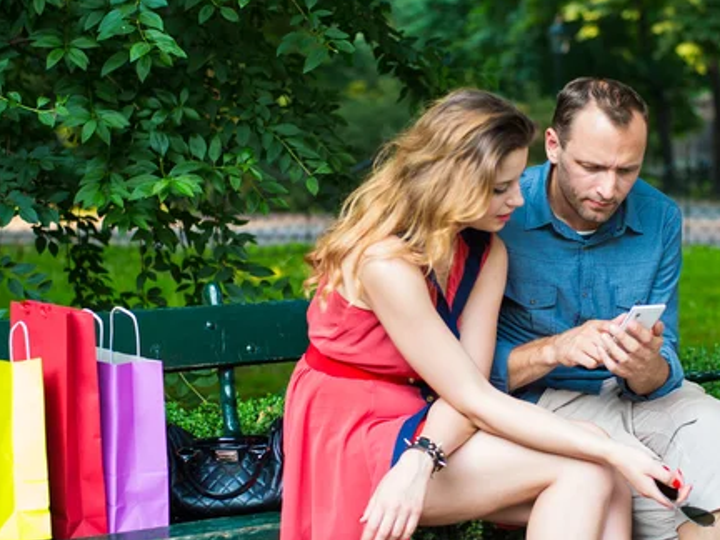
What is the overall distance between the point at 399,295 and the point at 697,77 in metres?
30.2

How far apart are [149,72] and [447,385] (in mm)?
1586

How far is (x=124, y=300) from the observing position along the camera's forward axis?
16.0 feet

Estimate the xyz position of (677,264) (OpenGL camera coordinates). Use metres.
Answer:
(0.90, 0.02, -3.70)

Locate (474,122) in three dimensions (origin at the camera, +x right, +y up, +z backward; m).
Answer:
(0.27, 0.35, -3.12)

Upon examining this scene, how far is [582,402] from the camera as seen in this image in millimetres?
3617

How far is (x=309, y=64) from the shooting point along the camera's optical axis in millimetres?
4210

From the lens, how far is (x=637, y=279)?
3.66 meters

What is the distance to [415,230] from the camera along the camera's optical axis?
317 cm

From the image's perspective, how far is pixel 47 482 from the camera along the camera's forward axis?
3.04 m

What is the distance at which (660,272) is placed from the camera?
12.1 feet

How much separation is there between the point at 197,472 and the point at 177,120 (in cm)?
126

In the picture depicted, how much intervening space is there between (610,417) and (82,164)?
193 centimetres

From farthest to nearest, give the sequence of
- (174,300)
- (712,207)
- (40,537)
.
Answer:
(712,207)
(174,300)
(40,537)

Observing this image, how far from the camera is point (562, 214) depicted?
3.69 m

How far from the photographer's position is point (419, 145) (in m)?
3.19

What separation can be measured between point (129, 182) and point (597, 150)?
150 cm

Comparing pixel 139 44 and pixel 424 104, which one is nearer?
pixel 139 44

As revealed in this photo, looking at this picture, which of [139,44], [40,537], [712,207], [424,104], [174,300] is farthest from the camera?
[712,207]

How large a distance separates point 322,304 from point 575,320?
2.73 ft

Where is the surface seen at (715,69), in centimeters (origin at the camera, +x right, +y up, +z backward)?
(769, 434, -2811)

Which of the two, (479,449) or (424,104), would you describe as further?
(424,104)
